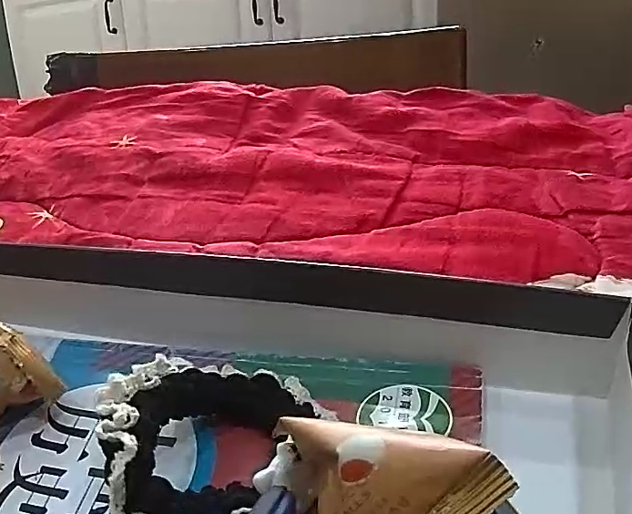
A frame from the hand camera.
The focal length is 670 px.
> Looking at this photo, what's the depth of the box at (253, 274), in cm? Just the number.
23.1
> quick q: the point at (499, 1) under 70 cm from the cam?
No.
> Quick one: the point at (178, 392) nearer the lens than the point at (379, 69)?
Yes.
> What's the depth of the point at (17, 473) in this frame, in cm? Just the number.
19.6
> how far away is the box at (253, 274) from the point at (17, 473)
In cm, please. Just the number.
10.4
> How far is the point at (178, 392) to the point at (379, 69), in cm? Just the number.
50.7
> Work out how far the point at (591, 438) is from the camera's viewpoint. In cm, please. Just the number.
18.9
